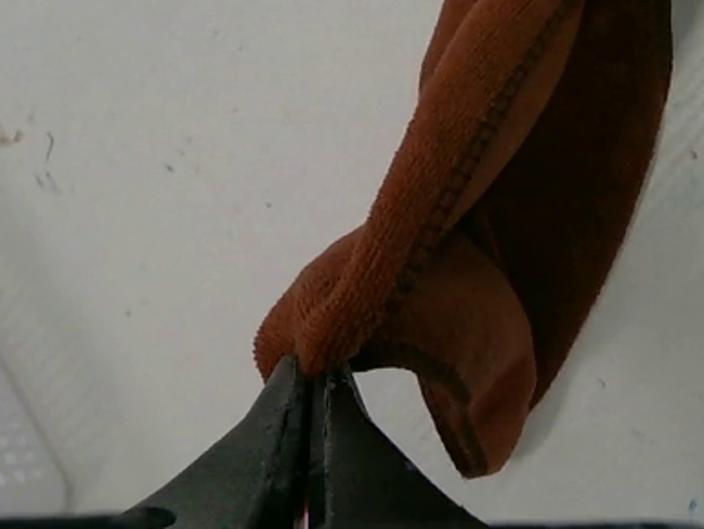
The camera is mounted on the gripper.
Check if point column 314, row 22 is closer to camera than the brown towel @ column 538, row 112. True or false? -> false
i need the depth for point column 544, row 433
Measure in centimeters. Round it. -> 26
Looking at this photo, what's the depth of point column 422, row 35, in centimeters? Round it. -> 29
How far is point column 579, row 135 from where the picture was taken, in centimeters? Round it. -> 25
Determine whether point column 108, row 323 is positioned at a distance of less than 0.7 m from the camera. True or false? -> true
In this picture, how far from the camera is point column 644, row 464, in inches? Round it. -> 10
